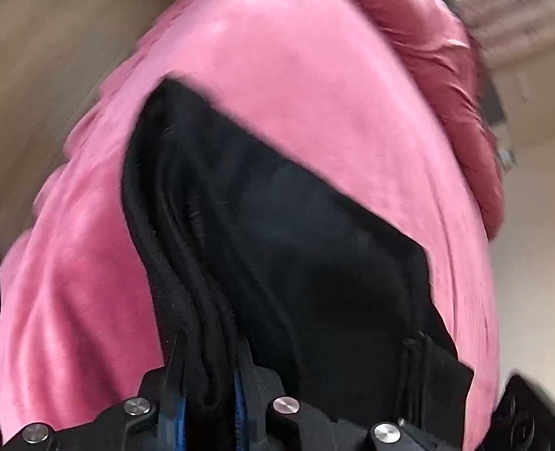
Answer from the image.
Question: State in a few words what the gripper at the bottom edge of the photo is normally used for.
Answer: Grasping and holding objects

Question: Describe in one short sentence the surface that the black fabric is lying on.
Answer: It is lying on a soft, pink, velvety cover.

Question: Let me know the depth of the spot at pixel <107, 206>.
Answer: About 16.4 centimetres from the camera.

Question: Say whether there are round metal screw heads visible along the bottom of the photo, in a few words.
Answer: Yes, there are.

